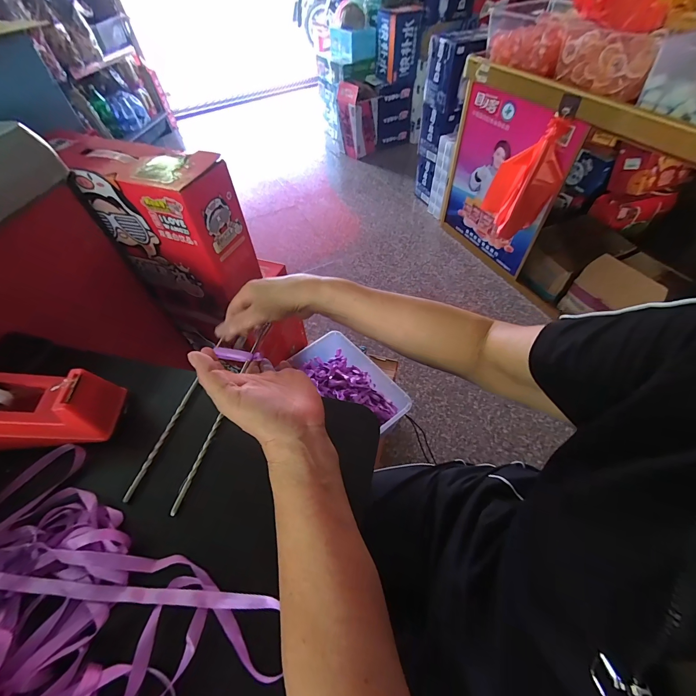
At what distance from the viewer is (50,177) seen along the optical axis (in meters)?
0.446

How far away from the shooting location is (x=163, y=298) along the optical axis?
2.168 ft

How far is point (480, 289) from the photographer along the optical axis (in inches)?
61.35

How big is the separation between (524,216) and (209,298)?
1.321m

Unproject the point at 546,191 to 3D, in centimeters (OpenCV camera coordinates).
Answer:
(76.3, -60.3, 121.8)

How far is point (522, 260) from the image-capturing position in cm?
147.0

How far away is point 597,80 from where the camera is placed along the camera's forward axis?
1.029m

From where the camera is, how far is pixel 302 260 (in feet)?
5.776

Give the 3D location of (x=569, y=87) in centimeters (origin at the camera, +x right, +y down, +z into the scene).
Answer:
(74.7, -87.7, 106.7)

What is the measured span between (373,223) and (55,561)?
1.987 meters

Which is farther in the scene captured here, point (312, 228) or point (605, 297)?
point (312, 228)

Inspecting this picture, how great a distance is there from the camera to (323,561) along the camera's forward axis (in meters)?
0.211

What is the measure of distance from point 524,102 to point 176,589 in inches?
64.03

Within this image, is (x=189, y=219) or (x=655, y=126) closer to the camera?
(x=189, y=219)

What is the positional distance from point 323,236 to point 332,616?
1.896 metres

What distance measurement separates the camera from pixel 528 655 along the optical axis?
23.6 centimetres

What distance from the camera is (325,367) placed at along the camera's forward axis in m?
0.840

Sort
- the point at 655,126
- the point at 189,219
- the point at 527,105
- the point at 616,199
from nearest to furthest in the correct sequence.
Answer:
the point at 189,219 → the point at 655,126 → the point at 527,105 → the point at 616,199

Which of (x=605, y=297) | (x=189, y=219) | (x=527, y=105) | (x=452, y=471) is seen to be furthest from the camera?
(x=605, y=297)

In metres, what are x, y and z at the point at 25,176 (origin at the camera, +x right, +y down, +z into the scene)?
(-0.435, -0.231, 0.427)

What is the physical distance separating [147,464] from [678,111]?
4.856 feet

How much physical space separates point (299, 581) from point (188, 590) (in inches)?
4.01

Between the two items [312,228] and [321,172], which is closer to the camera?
[312,228]
